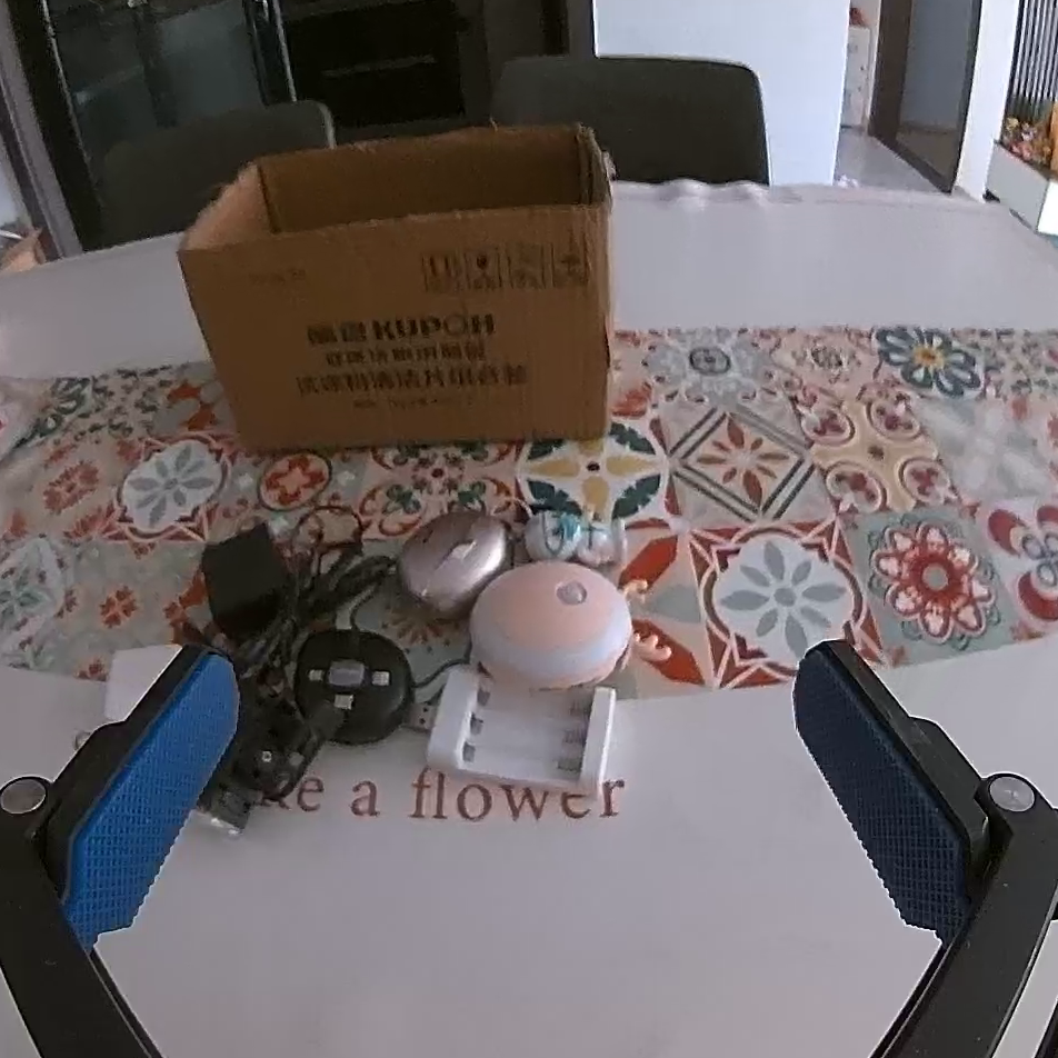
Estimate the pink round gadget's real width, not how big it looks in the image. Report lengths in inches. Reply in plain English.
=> Something like 2.8 inches.
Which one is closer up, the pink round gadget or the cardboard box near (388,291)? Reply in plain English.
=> The pink round gadget.
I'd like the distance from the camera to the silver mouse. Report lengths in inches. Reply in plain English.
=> It's roughly 12.7 inches from the lens.
